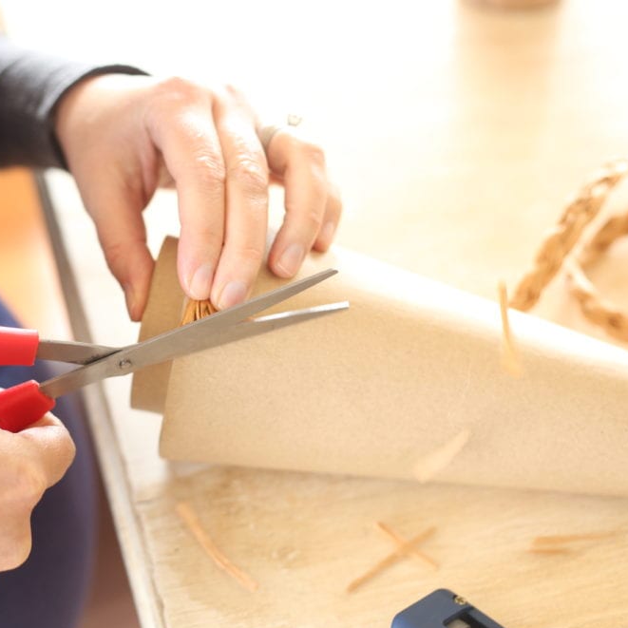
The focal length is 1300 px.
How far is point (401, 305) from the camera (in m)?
0.461
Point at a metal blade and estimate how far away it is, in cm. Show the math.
Location: (190, 336)
Edges: (41, 390), (333, 273)
Apparent size = √((333 - 41)² + (390 - 273)²) = 315 px
True size ≈ 10.8 cm
Depth = focal length · true size / apparent size = 1300 · 10.8 / 315 = 44.6 cm
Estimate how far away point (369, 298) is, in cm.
46.0
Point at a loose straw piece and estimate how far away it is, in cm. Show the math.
Location: (508, 338)
Edges: (500, 282), (515, 377)
Apparent size = √((515 - 500)² + (377 - 282)²) = 96 px
True size ≈ 3.4 cm
Depth = focal length · true size / apparent size = 1300 · 3.4 / 96 = 46.0 cm
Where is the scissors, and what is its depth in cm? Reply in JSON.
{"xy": [82, 355], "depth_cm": 45.2}
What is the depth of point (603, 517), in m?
0.470
